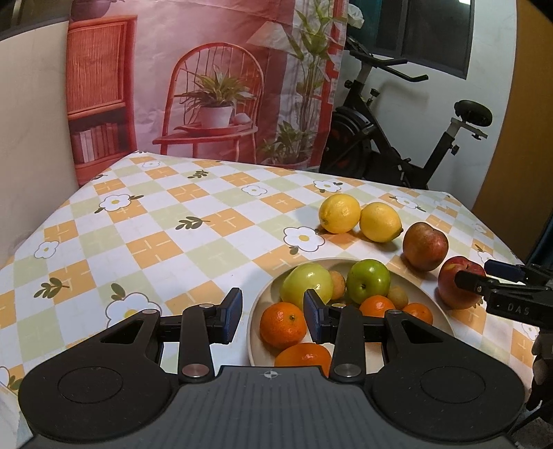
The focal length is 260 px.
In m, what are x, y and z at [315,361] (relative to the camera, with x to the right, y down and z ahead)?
(0.029, 0.084, 0.155)

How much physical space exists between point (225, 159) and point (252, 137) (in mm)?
157

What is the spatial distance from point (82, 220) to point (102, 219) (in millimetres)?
36

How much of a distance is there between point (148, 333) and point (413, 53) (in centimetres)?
190.3

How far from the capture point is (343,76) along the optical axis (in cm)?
128.7

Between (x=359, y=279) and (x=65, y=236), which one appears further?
(x=65, y=236)

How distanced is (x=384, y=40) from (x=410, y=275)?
186.6cm

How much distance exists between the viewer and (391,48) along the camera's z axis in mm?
1296

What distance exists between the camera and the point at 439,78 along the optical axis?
1.061 meters

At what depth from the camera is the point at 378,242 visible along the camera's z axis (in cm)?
36.1

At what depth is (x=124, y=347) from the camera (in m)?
0.066

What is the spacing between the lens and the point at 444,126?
3.760 ft

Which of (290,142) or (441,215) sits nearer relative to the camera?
(441,215)

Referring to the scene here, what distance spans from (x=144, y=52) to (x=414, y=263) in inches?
34.16

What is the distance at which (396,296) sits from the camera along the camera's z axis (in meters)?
0.235

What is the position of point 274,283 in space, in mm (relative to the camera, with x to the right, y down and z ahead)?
(3, 45, 233)

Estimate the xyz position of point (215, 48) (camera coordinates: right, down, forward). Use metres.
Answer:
(-0.195, -0.650, 0.720)

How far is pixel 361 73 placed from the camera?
116.8 cm

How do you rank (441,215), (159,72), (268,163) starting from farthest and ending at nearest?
1. (268,163)
2. (159,72)
3. (441,215)

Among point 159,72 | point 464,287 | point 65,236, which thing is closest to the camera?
point 464,287

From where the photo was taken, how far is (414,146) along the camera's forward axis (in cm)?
133.1

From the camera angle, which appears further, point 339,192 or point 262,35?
point 262,35

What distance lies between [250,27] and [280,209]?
2.687 ft
